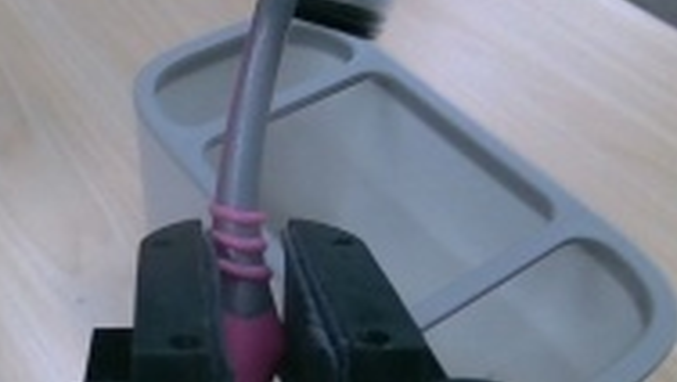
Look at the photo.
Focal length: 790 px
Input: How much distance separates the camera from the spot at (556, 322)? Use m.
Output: It's about 0.232 meters away.
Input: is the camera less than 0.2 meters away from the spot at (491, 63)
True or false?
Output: false
